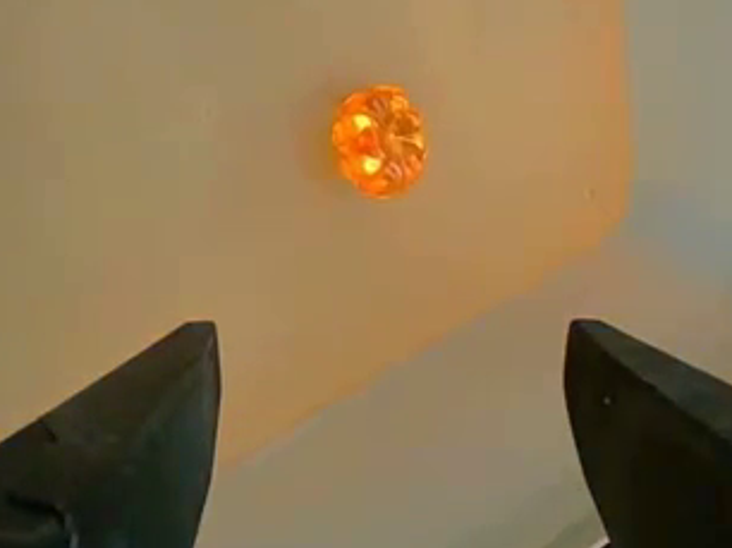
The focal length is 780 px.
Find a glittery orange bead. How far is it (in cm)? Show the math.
Pixel: (376, 128)
Opposite edges: (379, 87), (379, 197)
Size in pixels = 197 - 87 = 110 px
Physical size ≈ 2.4 cm
Distance from the camera = focal length · physical size / size in pixels = 780 · 2.4 / 110 = 17.0 cm
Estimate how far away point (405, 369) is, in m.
0.202
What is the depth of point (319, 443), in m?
0.190
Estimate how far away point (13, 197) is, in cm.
14.3
